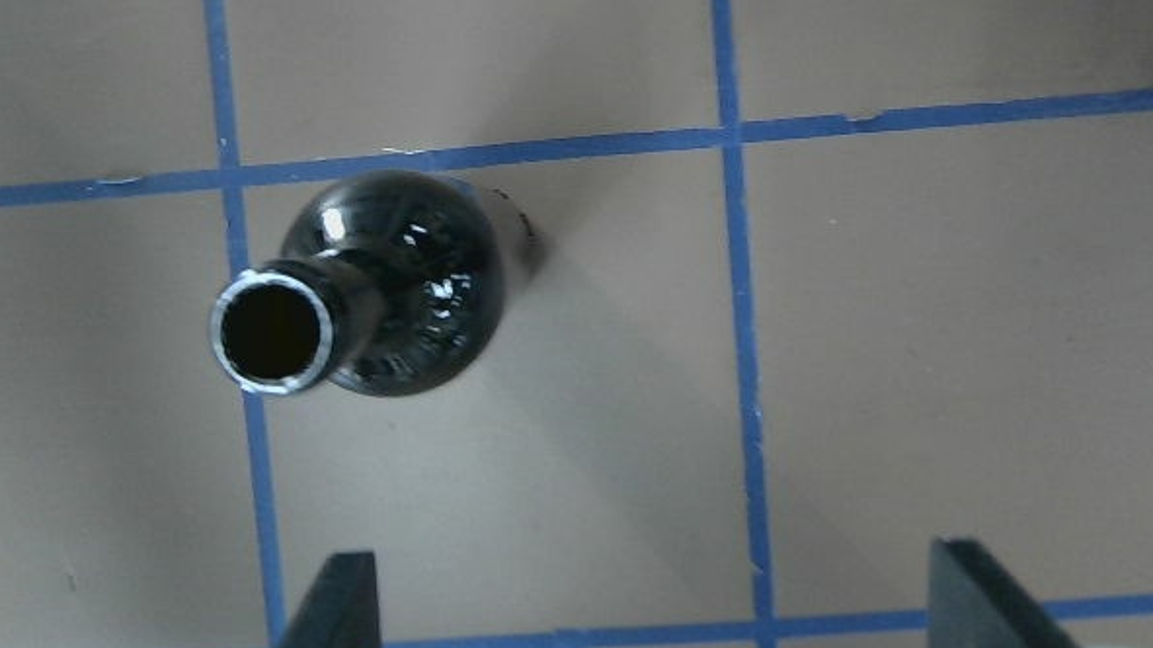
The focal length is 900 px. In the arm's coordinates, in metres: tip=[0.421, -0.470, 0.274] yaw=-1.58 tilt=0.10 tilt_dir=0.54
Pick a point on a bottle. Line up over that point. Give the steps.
Bottle: pixel (383, 295)
Where the gripper would land: (638, 348)
Offset right in the image ≈ -0.065 m
Offset up in the image ≈ 0.042 m
Image right, in the arm's axes = (cos(yaw), sin(yaw)) = (cos(-1.58), sin(-1.58)) = (-0.009, -1.000)
Image up, in the arm's axes = (-sin(yaw), cos(yaw)) = (1.000, -0.009)
Move = offset right · image right + offset up · image up = -0.065 · (-0.009, -1.000) + 0.042 · (1.000, -0.009) = (0.043, 0.065) m
Target = tip + move = (0.421, -0.470) + (0.043, 0.065) = (0.464, -0.405) m
Length of the move = √(0.043² + 0.065²) = 0.078 m
Lined up to begin with (within 0.02 m)? 0.078 ≥ 0.02, so no
